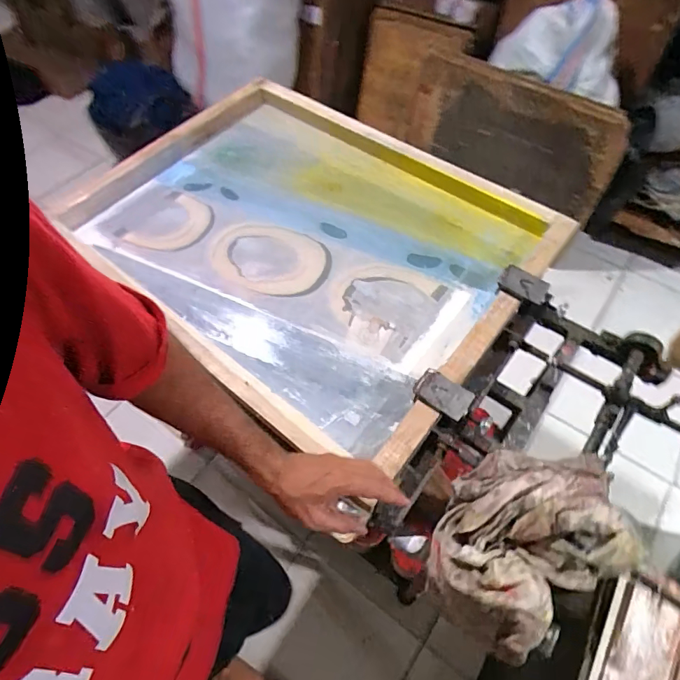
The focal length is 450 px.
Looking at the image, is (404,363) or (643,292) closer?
(404,363)

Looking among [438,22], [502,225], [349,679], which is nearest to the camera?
[502,225]

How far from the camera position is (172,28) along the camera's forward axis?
201.0 centimetres

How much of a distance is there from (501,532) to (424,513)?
1.464 ft

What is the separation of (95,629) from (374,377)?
0.52 m

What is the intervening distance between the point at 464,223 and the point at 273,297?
43.5cm

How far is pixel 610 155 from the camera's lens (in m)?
1.50

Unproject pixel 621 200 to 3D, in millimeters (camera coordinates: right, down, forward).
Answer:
(1188, -589, 1885)

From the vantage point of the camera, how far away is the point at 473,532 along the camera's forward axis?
601 mm

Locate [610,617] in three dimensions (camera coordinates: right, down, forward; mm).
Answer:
(432, 443, 713)

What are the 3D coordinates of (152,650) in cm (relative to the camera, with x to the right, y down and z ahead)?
(-14.4, 23.9, 34.4)

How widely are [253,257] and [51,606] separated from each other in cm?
71.7

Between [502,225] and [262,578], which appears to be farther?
[502,225]

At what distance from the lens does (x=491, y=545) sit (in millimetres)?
597

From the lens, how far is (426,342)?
0.78 meters

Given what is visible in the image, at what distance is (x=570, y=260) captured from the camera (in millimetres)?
1935

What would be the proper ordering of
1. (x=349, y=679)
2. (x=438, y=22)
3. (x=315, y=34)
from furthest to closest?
(x=438, y=22) > (x=315, y=34) > (x=349, y=679)

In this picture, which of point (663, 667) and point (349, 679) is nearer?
point (663, 667)

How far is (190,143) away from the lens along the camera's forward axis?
3.466ft

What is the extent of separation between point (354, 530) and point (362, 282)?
0.47m

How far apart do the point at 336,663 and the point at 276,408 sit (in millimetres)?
905

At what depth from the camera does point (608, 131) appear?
1.46 meters

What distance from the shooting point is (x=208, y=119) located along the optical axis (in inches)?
43.94
